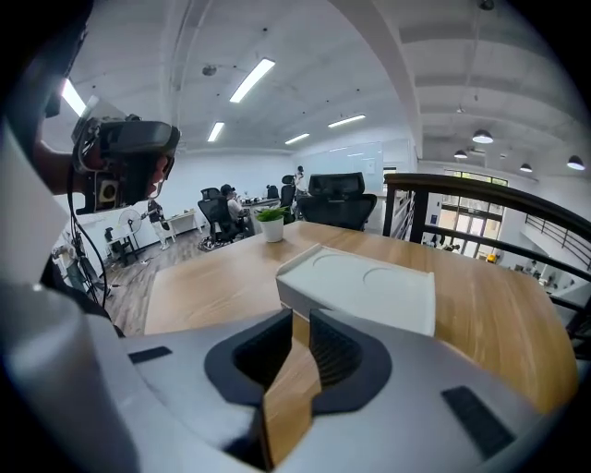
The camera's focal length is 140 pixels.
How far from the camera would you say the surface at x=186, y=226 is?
14.2 ft

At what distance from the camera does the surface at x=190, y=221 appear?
14.4 ft

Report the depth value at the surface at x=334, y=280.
0.7 ft

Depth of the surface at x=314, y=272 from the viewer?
0.8 ft

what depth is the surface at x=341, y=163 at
15.0 ft

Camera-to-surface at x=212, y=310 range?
0.9 ft

